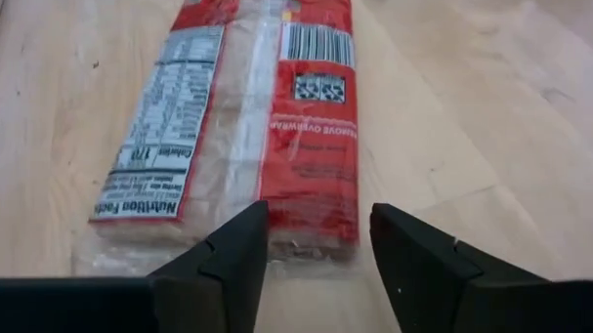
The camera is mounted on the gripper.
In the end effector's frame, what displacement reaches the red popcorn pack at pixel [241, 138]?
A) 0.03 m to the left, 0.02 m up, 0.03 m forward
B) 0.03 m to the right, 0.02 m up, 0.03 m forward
A
